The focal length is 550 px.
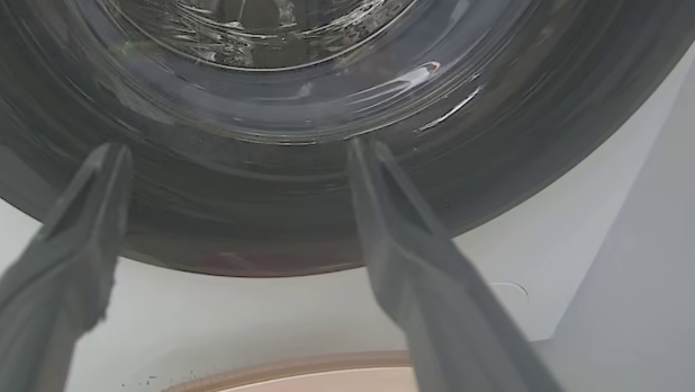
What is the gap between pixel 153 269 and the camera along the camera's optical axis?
41.8cm

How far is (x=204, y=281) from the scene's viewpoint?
0.440m

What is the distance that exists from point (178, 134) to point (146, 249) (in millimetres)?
81

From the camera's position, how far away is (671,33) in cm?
35.2

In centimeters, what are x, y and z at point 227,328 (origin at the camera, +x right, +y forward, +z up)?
(-10.6, 48.8, -11.4)

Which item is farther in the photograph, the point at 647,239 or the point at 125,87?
the point at 647,239

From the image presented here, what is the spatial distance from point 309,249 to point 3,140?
0.209 metres

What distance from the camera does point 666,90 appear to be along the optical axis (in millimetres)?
450

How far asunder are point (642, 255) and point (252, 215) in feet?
2.107

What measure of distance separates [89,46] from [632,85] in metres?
0.338

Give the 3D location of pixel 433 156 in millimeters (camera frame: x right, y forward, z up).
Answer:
(55, 385, 28)

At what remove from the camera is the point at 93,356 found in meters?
0.465

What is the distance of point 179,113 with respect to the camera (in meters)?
0.344

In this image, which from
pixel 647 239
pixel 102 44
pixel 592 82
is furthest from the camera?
pixel 647 239

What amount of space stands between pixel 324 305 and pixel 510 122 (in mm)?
229

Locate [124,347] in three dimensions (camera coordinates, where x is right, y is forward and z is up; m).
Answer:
(-0.191, 0.468, -0.129)

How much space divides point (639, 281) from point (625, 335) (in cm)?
10.2

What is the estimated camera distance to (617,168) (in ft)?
1.622

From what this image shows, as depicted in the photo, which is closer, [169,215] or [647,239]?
[169,215]

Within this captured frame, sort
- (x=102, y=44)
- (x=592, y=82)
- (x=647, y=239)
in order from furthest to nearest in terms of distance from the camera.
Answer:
(x=647, y=239)
(x=592, y=82)
(x=102, y=44)

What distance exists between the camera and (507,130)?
0.381 metres

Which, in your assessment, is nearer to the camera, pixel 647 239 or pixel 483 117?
pixel 483 117

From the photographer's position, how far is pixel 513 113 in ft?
1.237
